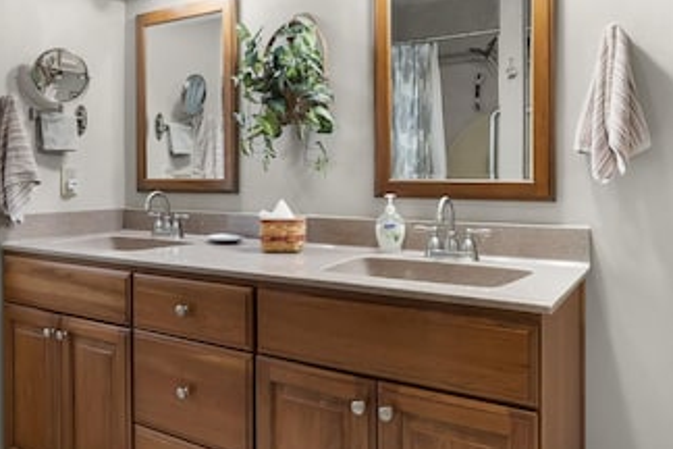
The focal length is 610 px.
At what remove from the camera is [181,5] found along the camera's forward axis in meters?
2.52

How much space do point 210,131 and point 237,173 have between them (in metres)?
0.23

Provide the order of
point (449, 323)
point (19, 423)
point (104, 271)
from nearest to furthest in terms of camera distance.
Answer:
1. point (449, 323)
2. point (104, 271)
3. point (19, 423)

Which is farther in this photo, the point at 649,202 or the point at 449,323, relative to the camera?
the point at 649,202

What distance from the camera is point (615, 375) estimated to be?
176cm

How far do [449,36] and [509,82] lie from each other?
249mm

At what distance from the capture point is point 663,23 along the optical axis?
1613 mm

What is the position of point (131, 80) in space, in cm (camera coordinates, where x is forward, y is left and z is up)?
(271, 94, 67)

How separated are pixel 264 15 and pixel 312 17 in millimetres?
231

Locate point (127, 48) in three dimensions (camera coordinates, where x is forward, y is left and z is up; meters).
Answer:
(2.71, 0.97, 0.82)

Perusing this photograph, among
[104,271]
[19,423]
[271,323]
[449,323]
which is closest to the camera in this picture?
[449,323]

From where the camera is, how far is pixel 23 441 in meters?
2.31

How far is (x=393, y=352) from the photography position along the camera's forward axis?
147cm

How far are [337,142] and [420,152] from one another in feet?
1.07

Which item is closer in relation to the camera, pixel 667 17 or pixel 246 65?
pixel 667 17

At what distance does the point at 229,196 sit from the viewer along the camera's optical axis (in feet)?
8.13

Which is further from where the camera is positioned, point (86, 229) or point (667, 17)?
point (86, 229)

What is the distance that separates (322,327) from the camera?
1.56 metres

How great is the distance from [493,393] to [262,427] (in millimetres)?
641

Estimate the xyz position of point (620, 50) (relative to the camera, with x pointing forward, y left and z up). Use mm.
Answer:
(1601, -755, 467)

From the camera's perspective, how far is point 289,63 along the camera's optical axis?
6.92ft

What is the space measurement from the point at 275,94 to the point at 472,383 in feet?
4.11

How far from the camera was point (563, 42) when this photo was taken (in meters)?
1.75
